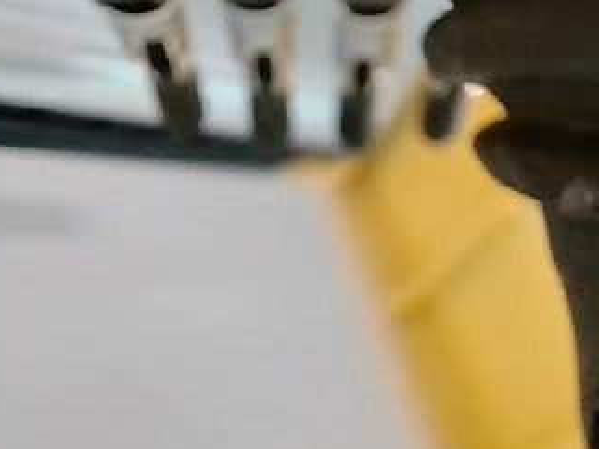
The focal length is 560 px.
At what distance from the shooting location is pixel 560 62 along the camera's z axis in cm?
6.2

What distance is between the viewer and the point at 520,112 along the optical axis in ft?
0.253

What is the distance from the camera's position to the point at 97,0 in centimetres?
9.2

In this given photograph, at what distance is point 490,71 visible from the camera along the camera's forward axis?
70 millimetres

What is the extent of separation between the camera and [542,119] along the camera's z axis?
7.6 cm
